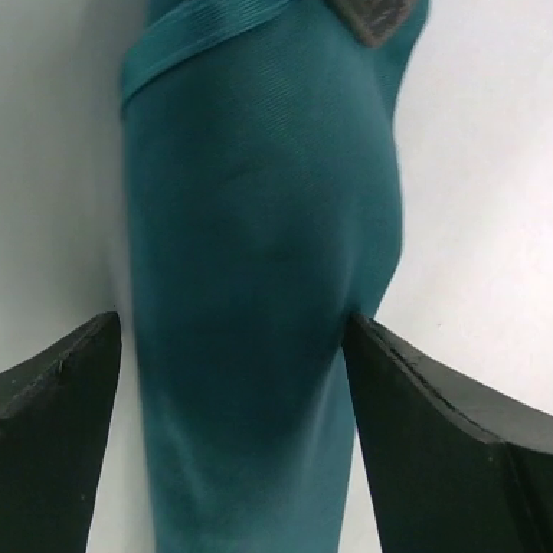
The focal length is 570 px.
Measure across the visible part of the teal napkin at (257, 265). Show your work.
Actual size ≈ 7.3 cm
Opposite edges: (129, 251), (389, 280)
Size in pixels = √((389 − 129)² + (280 − 251)²) = 262 px
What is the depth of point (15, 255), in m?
0.140
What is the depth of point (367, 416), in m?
0.128
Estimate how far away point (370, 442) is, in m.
0.125
